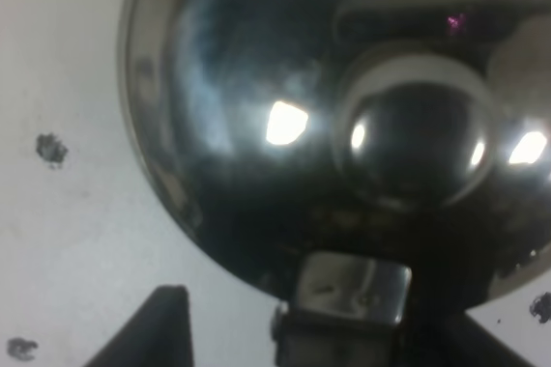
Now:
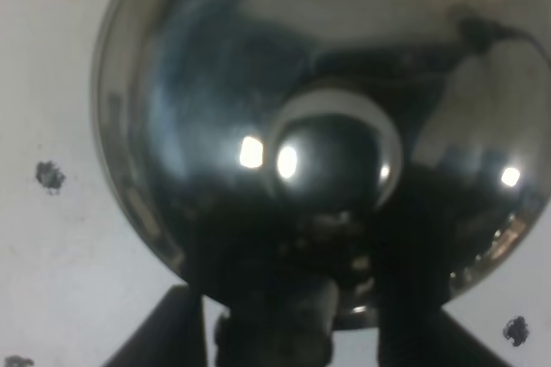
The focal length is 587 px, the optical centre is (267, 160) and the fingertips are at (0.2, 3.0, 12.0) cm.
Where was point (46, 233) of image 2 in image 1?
[49, 210]
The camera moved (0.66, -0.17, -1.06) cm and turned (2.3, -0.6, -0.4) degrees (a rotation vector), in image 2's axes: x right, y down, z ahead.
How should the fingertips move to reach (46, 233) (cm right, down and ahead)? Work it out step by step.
Same point in image 1: (49, 210)
Lens distortion: small
With the camera's turn undone = (49, 210) rotated by (-2.3, 0.6, 0.4) degrees = (55, 232)
Shift in x = 55 − 46 = 9 px, too small to triangulate
Depth ≈ 19.6 cm
Right of the camera = (x − centre x) × depth / focal length = (46 − 267) × 19.6 / 587 = -7.4 cm
Down from the camera = (y − centre y) × depth / focal length = (233 − 160) × 19.6 / 587 = 2.4 cm
Offset = (right, down, depth) − fingertips = (-7.4, 2.4, 19.6) − (0.2, 3.0, 12.0) = (-7.6, -0.6, 7.6) cm
Is that point where the fingertips would close? no
